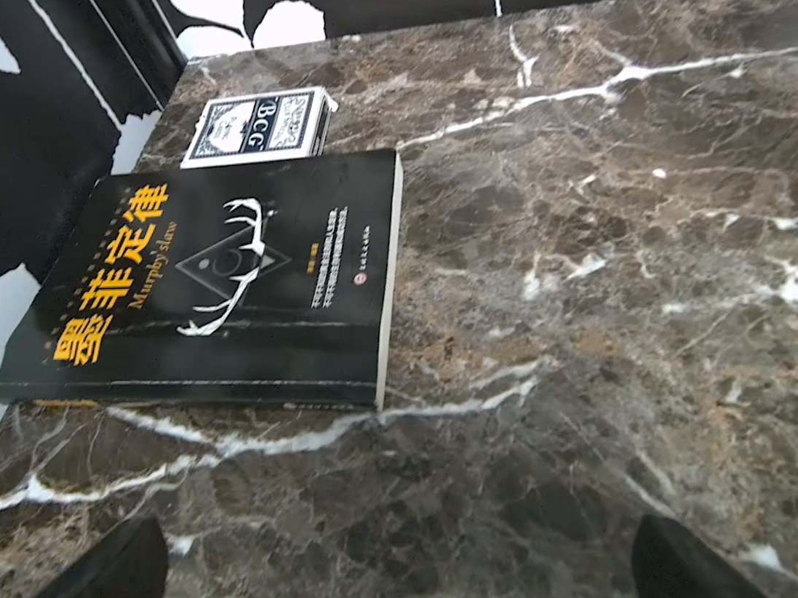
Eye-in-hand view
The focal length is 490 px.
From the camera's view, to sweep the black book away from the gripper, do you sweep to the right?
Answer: no
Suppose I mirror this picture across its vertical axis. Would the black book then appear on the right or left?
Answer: right
